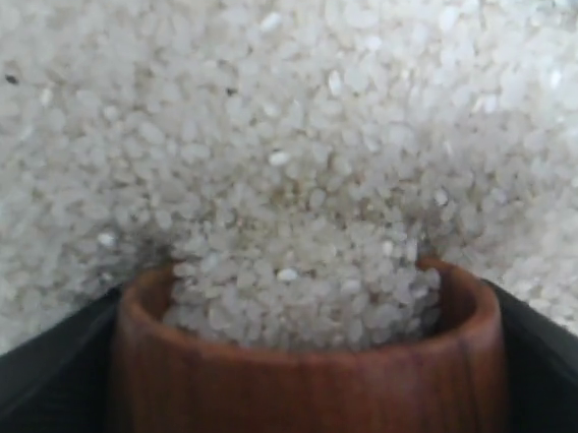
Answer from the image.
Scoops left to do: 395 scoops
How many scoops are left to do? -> 395 scoops
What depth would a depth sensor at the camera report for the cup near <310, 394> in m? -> roughly 0.070 m
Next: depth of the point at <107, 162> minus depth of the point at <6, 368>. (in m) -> roughly 0.032 m
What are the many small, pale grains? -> They look like grains of uncooked white rice.
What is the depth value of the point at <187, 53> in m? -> roughly 0.107 m
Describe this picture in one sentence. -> A close-up, slightly blurry view shows a reddish-brown container partly filled with white rice, with more rice spread out behind it.
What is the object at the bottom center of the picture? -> It is a round, reddish-brown container that looks like a wooden cup or bowl.
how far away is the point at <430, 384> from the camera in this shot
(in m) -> roughly 0.074 m
